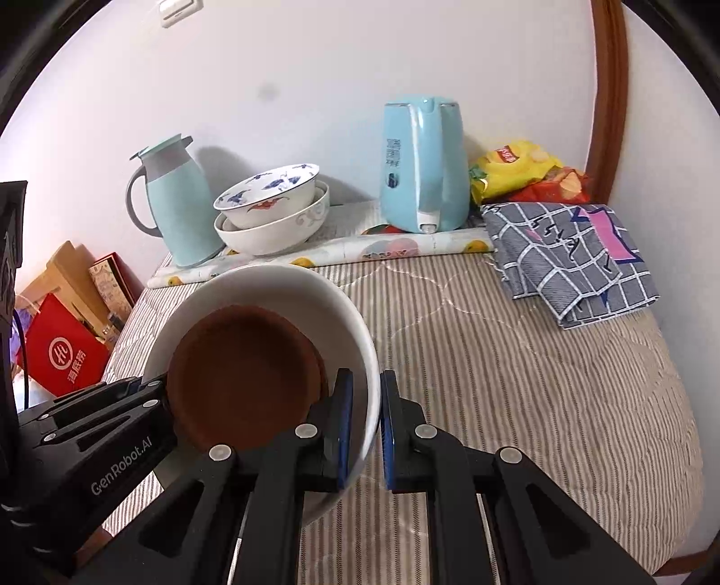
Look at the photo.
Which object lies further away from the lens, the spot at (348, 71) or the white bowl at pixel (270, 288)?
The spot at (348, 71).
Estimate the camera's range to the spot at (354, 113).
About 39.5 cm.
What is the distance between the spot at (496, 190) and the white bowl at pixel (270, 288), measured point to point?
About 40.3 cm.
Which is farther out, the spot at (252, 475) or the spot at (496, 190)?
The spot at (496, 190).
